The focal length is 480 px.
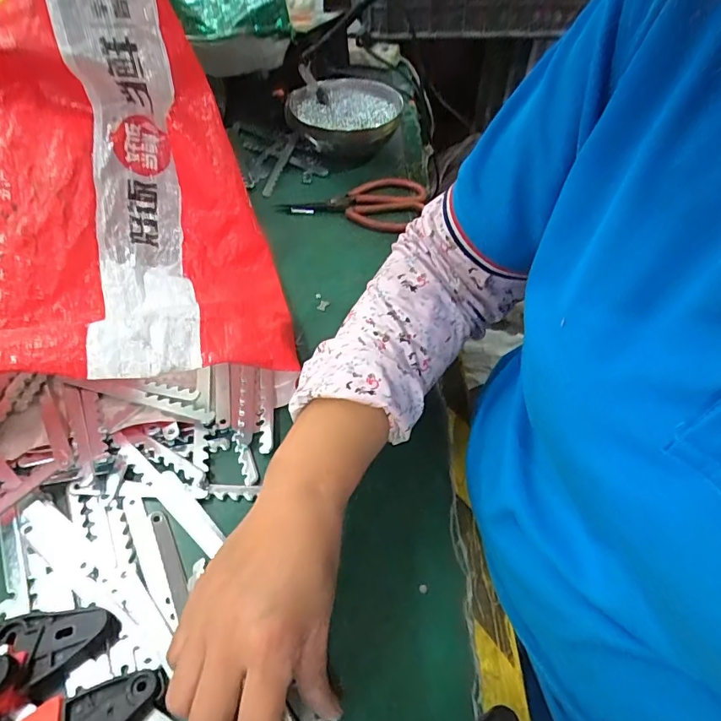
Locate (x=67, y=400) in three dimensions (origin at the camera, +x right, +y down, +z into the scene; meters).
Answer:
(-0.246, 0.034, 0.402)

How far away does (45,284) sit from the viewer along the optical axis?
39.4 cm

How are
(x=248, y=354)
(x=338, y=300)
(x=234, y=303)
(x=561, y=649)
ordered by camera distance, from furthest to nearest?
(x=338, y=300)
(x=234, y=303)
(x=248, y=354)
(x=561, y=649)

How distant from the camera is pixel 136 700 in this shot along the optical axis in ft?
0.891

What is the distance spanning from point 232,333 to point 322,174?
0.321 metres

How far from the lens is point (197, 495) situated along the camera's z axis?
0.361 m

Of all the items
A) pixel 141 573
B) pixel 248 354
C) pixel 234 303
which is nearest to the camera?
pixel 141 573

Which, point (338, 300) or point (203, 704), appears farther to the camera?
point (338, 300)

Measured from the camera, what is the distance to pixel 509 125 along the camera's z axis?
30.1 centimetres

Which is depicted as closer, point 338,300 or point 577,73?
point 577,73

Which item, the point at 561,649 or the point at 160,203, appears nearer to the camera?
the point at 561,649

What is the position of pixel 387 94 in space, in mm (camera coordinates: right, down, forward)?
(33, -332, 596)

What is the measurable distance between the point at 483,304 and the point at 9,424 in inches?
15.27

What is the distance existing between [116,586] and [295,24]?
0.595 m

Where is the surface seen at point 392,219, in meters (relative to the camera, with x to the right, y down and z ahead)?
(0.038, -0.171, 0.577)

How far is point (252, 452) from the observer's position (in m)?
0.388

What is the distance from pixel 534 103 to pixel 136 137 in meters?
0.339

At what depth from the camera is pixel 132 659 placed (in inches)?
11.66

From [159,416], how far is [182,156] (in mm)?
241

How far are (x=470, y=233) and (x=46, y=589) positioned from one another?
37.3 centimetres

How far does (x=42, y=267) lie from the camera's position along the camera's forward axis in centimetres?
39.3

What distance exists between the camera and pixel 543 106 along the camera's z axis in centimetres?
27.3

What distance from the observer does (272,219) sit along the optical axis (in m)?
0.567
